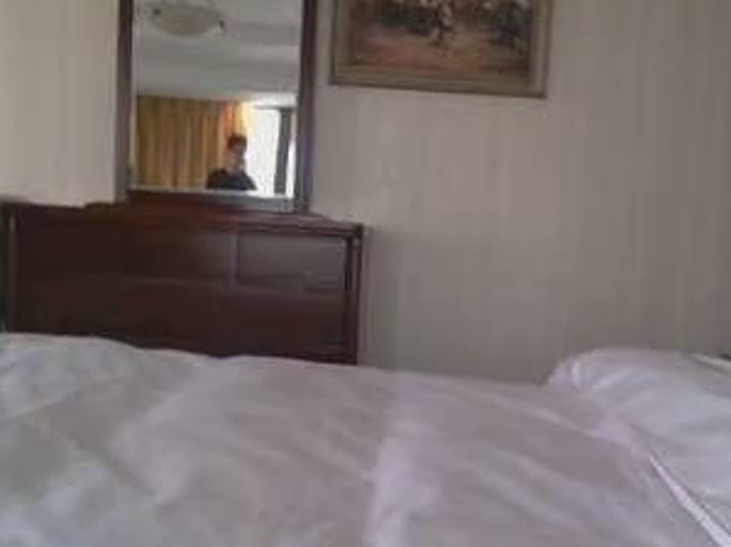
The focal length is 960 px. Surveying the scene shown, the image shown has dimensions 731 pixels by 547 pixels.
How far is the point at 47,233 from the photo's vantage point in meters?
3.263

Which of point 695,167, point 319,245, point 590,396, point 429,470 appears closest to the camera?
point 429,470

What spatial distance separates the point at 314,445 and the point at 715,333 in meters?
2.958

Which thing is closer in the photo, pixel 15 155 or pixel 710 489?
pixel 710 489

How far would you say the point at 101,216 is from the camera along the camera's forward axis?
325.1 cm

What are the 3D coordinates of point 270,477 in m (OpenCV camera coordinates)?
(-0.087, 0.188, 0.879)

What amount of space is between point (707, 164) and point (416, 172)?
110.8 centimetres

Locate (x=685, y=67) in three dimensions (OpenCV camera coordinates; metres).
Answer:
(1.206, -0.776, 3.592)

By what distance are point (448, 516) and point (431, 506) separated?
0.107 ft

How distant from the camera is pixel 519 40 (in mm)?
3619

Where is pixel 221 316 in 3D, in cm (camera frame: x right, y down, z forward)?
(-47.0, 14.8, 323.3)

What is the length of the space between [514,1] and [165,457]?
9.909 ft

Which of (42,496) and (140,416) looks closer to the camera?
(42,496)

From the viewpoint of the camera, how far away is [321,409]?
122.2cm

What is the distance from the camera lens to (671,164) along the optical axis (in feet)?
11.835

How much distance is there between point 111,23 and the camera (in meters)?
3.710

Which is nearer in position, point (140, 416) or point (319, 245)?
point (140, 416)

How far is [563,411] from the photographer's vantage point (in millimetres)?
1337

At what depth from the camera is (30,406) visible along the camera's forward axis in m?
1.107

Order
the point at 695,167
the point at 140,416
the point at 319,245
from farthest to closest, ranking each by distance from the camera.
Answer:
the point at 695,167, the point at 319,245, the point at 140,416

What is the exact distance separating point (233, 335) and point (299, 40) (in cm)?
114.0

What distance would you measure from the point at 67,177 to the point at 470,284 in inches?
61.22

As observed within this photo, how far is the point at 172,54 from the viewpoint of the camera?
3.650m
